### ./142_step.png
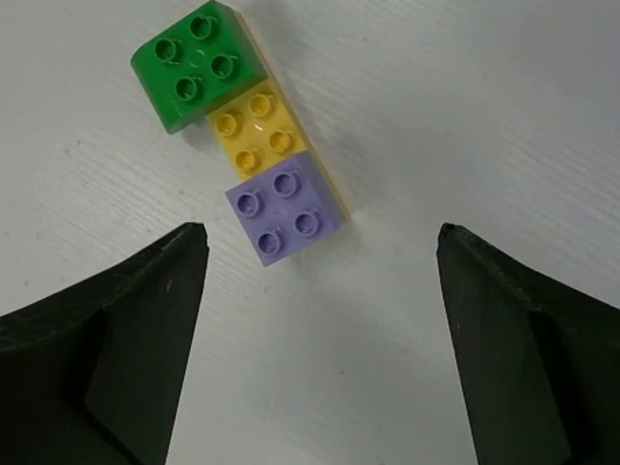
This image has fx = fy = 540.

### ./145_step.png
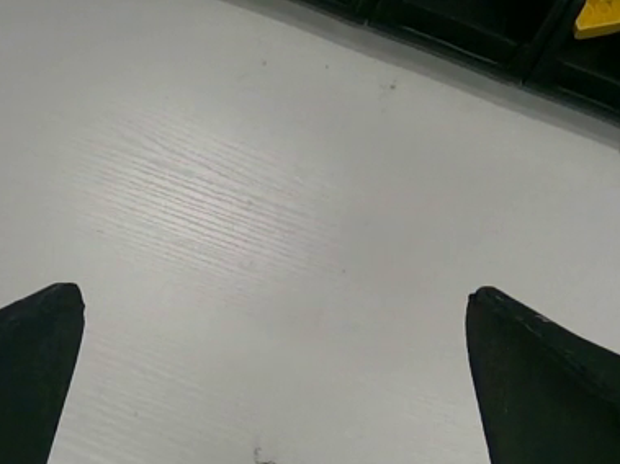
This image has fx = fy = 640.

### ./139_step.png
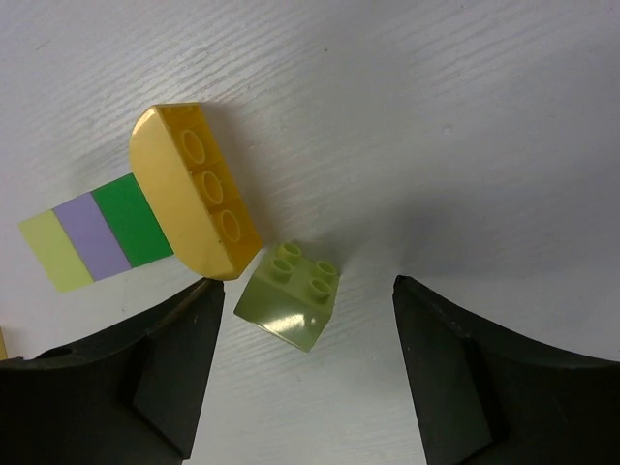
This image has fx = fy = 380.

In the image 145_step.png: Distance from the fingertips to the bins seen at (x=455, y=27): 353 mm.
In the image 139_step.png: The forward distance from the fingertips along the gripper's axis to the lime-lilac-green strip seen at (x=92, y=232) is 7 mm.
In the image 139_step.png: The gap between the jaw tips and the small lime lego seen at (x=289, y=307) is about 18 mm.
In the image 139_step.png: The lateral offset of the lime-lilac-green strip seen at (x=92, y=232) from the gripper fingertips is 77 mm left.
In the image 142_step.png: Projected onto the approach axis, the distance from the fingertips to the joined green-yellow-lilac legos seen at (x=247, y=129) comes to 68 mm.
